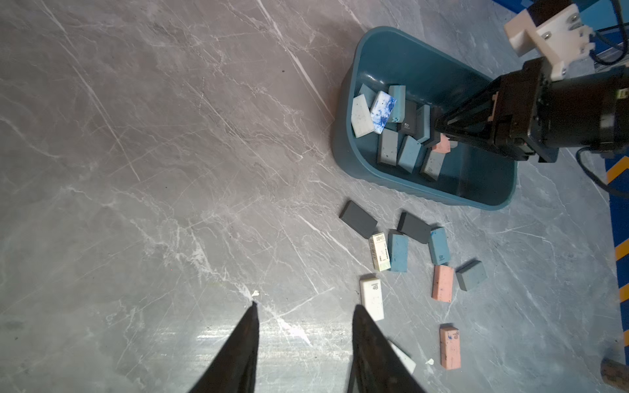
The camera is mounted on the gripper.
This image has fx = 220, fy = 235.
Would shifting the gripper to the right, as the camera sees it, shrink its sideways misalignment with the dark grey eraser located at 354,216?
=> yes
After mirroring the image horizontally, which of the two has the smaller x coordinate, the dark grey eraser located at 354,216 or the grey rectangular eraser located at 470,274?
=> the grey rectangular eraser
